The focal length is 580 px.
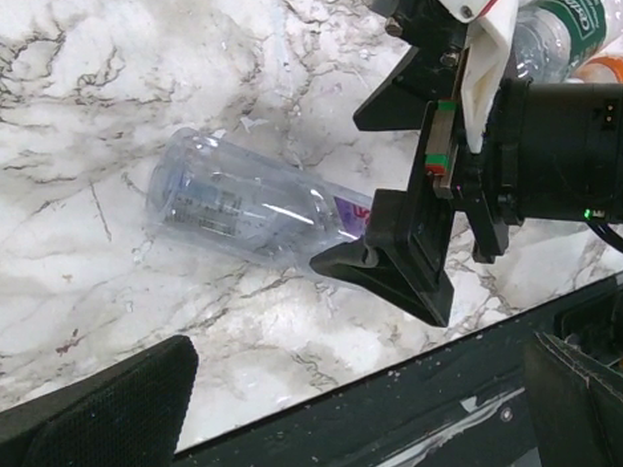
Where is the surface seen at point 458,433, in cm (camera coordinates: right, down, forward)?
(11.6, 15.7, 43.2)

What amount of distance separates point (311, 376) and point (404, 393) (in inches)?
3.25

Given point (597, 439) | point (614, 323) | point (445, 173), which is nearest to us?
point (597, 439)

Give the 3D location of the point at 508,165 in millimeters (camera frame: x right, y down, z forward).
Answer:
(77, -27, 219)

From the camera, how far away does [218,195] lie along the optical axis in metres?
0.339

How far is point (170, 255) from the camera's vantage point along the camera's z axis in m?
0.325

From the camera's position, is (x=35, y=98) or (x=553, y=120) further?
(x=35, y=98)

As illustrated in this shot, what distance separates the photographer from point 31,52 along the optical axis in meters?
0.294

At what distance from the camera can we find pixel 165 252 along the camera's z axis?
0.323 metres

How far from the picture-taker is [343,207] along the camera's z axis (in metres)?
0.378

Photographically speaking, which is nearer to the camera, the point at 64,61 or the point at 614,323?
the point at 64,61

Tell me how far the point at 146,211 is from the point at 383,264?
0.142 metres

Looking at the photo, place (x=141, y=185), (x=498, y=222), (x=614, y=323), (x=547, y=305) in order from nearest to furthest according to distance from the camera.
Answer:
(x=498, y=222)
(x=141, y=185)
(x=547, y=305)
(x=614, y=323)

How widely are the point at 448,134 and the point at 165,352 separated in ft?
0.406

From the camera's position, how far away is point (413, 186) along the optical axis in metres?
0.204

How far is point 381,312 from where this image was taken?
39.7cm

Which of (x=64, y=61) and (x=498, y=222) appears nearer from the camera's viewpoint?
(x=498, y=222)

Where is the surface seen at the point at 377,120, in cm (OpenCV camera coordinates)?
(3.9, -6.4, 33.0)

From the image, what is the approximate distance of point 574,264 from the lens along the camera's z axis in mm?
515

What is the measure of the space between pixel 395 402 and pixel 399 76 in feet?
0.757

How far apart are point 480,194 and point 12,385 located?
0.767 ft

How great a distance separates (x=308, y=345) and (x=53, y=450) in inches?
11.19

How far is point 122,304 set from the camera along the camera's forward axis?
1.023ft
